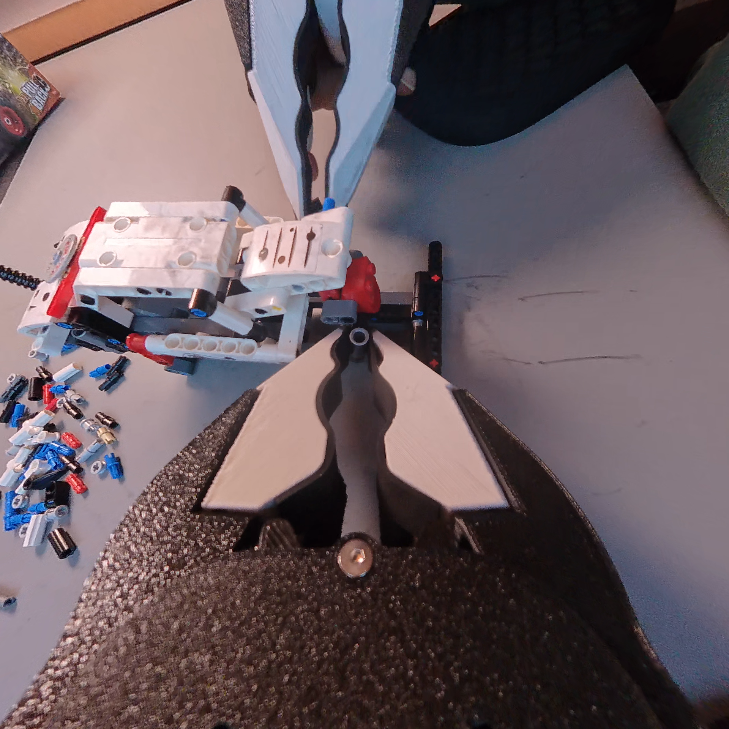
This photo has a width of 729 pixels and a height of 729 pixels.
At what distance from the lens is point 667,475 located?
0.124 m

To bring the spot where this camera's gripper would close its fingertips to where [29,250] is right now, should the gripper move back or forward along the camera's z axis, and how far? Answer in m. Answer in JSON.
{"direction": "forward", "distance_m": 0.135}

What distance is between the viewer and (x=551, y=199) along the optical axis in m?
0.181

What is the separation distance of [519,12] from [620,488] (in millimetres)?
313

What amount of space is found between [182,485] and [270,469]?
19mm

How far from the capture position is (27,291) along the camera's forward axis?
0.871ft

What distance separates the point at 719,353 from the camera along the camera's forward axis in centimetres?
13.5

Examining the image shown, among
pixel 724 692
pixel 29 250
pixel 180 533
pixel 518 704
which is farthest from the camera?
pixel 29 250

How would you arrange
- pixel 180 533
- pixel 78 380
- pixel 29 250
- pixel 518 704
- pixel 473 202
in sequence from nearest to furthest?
pixel 518 704 → pixel 180 533 → pixel 473 202 → pixel 78 380 → pixel 29 250

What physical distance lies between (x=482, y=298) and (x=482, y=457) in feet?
0.386

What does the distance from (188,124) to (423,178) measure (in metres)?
0.259

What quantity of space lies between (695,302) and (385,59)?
0.586ft

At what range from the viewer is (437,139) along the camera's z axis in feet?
0.720

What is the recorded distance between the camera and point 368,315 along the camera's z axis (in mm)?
144

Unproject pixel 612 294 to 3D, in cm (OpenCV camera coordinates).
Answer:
(12.5, -3.5, 15.4)

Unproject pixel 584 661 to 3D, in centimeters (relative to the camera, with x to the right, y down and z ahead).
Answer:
(3.0, 4.0, 4.1)

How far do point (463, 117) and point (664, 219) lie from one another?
132 mm

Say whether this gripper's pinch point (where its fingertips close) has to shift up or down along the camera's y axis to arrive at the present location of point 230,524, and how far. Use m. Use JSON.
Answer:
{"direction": "down", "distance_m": 0.046}

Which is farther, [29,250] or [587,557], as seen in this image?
[29,250]

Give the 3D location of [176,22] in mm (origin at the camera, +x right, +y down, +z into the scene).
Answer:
(-242, -439, 393)

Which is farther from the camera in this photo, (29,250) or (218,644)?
(29,250)

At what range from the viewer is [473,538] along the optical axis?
2.33 inches

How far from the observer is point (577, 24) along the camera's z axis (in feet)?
0.650

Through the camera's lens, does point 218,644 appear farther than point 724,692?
No

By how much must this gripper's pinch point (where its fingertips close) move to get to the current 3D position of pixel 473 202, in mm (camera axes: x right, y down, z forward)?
(69, -88, 41)

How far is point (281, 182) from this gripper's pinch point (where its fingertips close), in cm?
17.1

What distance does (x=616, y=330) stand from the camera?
0.148 m
